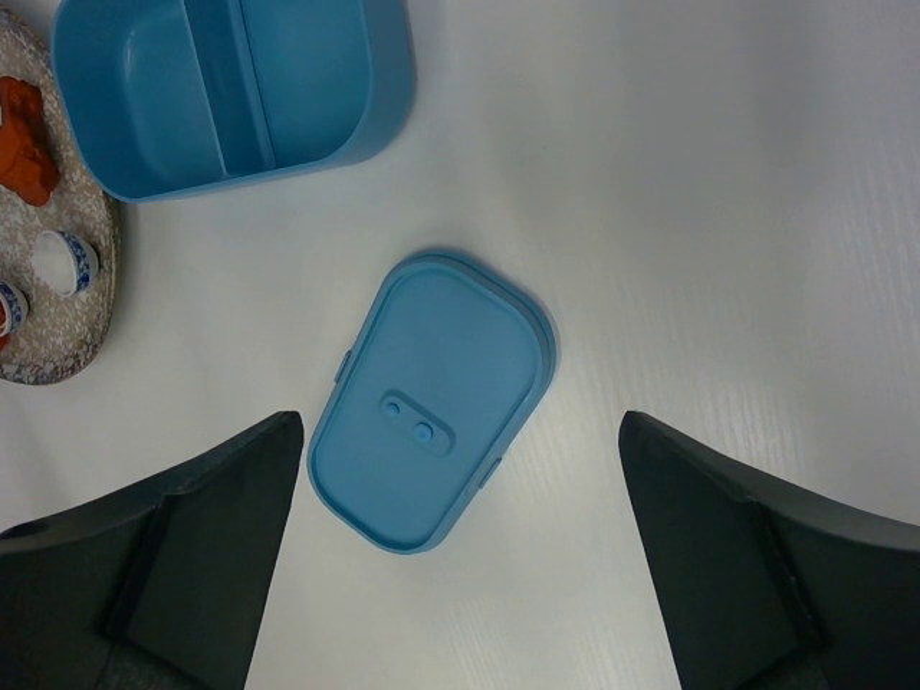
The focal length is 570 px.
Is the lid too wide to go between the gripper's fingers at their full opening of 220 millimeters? no
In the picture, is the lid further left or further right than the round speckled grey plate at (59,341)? right
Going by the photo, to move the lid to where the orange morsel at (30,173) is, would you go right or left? left
